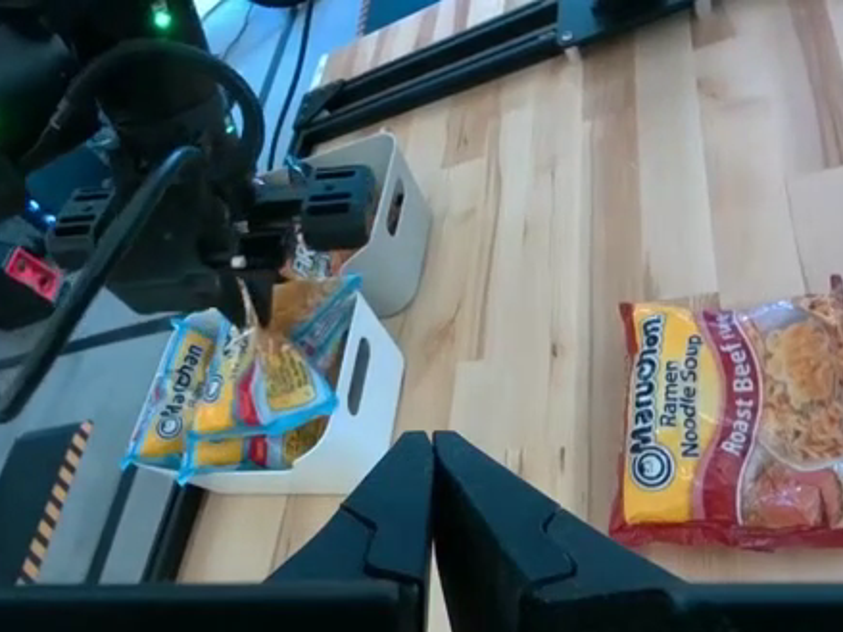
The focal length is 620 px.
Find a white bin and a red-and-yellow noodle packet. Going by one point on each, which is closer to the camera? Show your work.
White bin: at (386, 262), depth: about 49.0 cm
Red-and-yellow noodle packet: at (749, 454), depth: about 30.3 cm
Comparison: 30.3 < 49.0
Closer: red-and-yellow noodle packet
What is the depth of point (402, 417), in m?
0.470
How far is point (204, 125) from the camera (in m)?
0.289
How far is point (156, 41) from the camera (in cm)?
25.7
